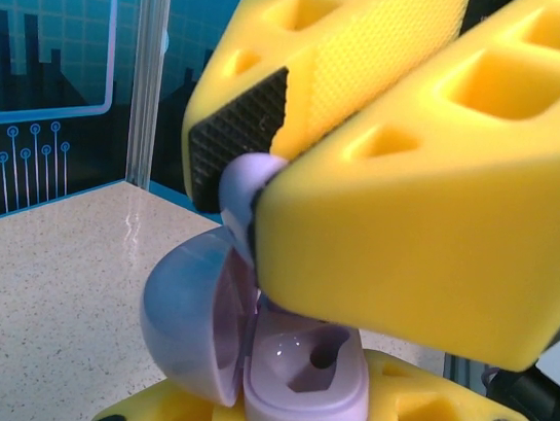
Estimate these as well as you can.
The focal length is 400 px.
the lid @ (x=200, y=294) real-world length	3 cm
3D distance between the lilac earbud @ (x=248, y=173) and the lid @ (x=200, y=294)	2 cm
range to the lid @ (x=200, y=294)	6 cm
